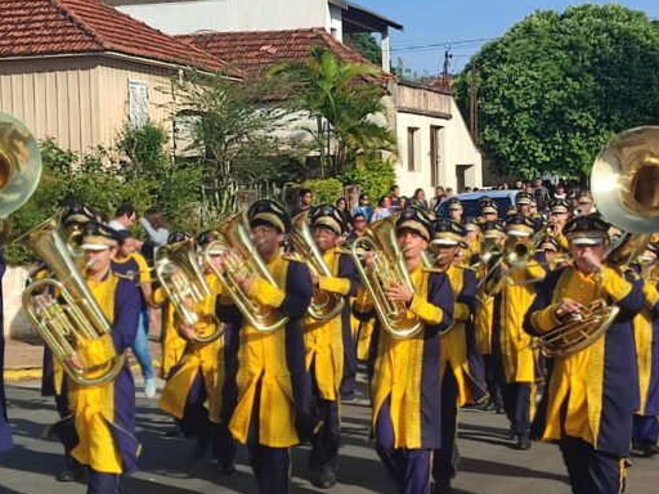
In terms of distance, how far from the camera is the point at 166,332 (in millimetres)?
9996

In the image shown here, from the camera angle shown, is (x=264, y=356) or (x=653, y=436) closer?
(x=264, y=356)

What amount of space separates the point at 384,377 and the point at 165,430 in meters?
3.92

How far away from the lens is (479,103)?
1753 inches

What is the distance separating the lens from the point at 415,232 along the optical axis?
734 centimetres

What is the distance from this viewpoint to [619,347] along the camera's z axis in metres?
7.01

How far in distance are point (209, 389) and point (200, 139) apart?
14578 mm

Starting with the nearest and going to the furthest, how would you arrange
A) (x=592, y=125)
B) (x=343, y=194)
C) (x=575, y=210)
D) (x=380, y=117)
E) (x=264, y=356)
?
(x=264, y=356) → (x=575, y=210) → (x=343, y=194) → (x=380, y=117) → (x=592, y=125)

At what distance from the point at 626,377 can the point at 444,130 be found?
30.0m

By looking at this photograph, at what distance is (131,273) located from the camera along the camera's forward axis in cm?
792

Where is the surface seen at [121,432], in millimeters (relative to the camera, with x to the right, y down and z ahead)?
(-1141, 1020, 7016)

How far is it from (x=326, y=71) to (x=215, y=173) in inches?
142

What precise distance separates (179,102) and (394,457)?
17.9 m

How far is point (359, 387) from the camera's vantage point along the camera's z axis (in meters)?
13.1

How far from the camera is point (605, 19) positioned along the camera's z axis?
4404 centimetres

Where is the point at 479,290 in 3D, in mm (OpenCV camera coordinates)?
(1139, 328, 9754)

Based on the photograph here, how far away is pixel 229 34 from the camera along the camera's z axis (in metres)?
32.9

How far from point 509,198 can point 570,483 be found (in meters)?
17.2

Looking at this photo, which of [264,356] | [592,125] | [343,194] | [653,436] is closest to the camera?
[264,356]

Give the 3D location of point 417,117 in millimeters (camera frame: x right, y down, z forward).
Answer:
(2348, -3444, 34281)

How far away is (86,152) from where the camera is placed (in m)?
22.2

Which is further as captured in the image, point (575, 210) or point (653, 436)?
point (575, 210)

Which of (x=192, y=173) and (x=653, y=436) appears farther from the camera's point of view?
(x=192, y=173)
